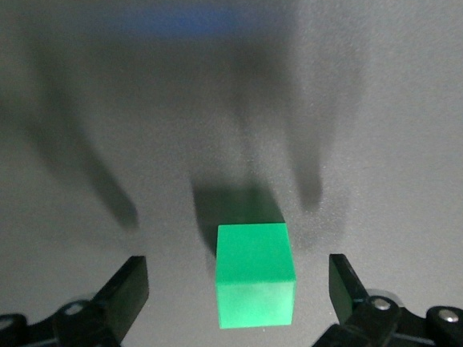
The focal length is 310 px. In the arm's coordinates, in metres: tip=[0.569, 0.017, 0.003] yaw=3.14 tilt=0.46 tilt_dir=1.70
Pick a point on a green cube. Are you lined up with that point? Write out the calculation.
Green cube: pixel (255, 274)
Where the gripper would land: (239, 275)
Offset right in the image ≈ 0.008 m
Offset up in the image ≈ 0.030 m
Image right, in the arm's axes = (cos(yaw), sin(yaw)) = (cos(3.14), sin(3.14)) = (-1.000, 0.002)
Image up, in the arm's axes = (-sin(yaw), cos(yaw)) = (-0.002, -1.000)
Move = offset right · image right + offset up · image up = 0.008 · (-1.000, 0.002) + 0.030 · (-0.002, -1.000) = (-0.008, -0.030) m
Target = tip + move = (0.569, 0.017) + (-0.008, -0.030) = (0.561, -0.013) m
Distance to move = √((-0.008)² + (-0.030)²) = 0.031 m
Lined up (within 0.02 m)? 0.031 ≥ 0.02, so no
